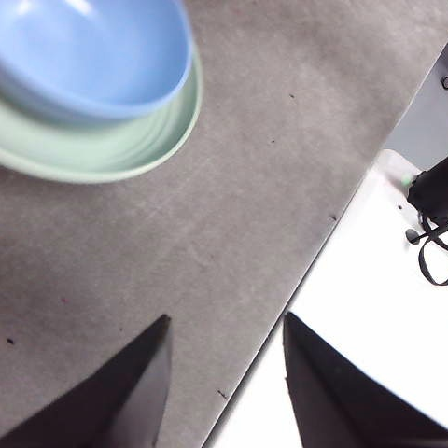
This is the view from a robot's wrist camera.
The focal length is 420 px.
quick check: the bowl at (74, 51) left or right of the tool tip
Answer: left
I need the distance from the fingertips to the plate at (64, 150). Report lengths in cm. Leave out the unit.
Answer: 25.2
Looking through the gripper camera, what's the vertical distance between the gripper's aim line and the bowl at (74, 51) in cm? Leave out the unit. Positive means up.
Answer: +8.1
